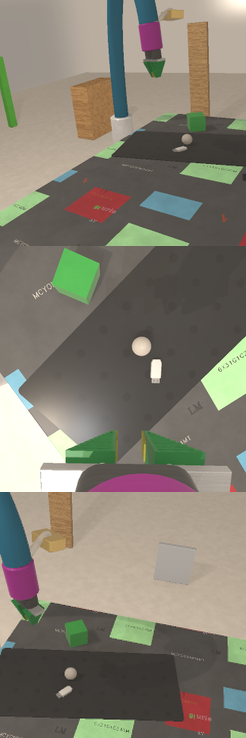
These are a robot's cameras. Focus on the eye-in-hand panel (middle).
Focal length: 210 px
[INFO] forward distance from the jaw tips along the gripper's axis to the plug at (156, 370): 8 inches
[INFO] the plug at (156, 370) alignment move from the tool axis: right 2 inches / up 1 inch
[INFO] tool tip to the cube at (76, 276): 9 inches
